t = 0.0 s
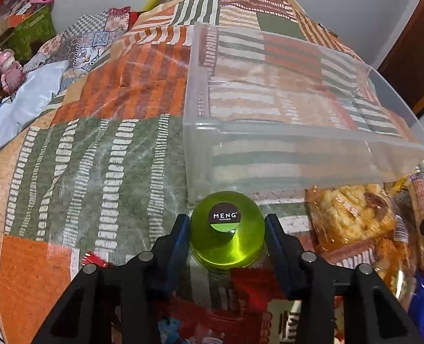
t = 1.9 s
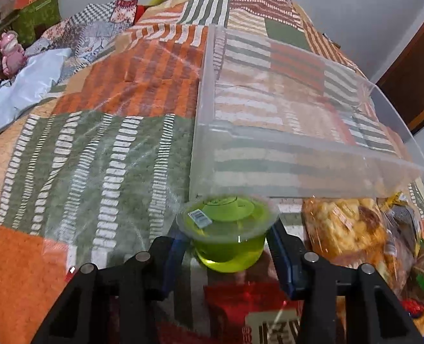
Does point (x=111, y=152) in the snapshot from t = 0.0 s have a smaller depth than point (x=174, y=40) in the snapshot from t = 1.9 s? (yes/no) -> Yes
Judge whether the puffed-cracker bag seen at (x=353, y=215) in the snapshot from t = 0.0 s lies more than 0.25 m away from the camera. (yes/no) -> No
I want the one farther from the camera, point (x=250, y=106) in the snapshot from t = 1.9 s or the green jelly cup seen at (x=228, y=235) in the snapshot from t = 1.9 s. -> Point (x=250, y=106) in the snapshot from t = 1.9 s
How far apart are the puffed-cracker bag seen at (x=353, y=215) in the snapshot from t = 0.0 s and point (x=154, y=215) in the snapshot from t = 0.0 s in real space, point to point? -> 0.138 m
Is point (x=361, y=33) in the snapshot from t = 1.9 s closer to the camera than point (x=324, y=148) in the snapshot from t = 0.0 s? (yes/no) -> No
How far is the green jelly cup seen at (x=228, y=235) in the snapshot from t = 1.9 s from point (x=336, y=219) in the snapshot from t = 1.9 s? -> 0.083 m
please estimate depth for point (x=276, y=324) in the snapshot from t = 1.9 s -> 0.082 m
